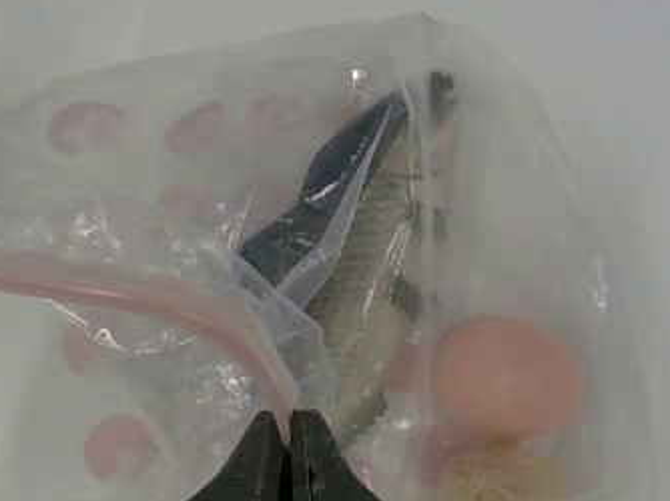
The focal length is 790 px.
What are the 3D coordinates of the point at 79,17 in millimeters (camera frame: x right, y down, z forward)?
(-122, -110, 378)

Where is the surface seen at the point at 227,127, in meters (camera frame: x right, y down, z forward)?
(-0.049, -0.055, 0.359)

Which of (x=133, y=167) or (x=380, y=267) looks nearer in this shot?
(x=380, y=267)

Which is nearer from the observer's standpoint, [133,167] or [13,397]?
[13,397]

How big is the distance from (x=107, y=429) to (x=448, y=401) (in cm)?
14.4

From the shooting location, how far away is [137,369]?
332mm

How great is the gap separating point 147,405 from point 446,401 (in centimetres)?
12.6

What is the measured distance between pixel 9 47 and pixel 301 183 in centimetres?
15.8

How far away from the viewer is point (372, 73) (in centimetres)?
36.5

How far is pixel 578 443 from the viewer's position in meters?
0.314

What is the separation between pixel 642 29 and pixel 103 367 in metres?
0.288

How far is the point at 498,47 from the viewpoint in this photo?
14.63 inches

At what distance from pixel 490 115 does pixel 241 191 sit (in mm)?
116

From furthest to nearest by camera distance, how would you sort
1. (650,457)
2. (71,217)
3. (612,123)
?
(612,123) → (71,217) → (650,457)

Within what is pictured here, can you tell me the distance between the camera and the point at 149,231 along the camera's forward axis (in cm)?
33.9

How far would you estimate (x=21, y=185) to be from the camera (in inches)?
13.55

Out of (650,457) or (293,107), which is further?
(293,107)

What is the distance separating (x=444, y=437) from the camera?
31.2 cm

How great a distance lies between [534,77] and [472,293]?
10.7 cm

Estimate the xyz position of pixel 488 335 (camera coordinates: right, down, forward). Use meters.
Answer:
(0.063, 0.035, 0.324)

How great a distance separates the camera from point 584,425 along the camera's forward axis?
12.45 inches

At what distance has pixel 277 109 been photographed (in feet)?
1.181

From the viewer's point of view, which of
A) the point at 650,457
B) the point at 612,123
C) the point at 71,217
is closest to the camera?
the point at 650,457
